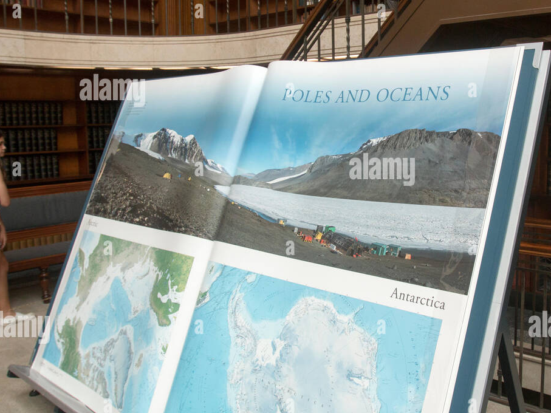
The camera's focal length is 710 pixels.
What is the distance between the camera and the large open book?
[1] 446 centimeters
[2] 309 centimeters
[2]
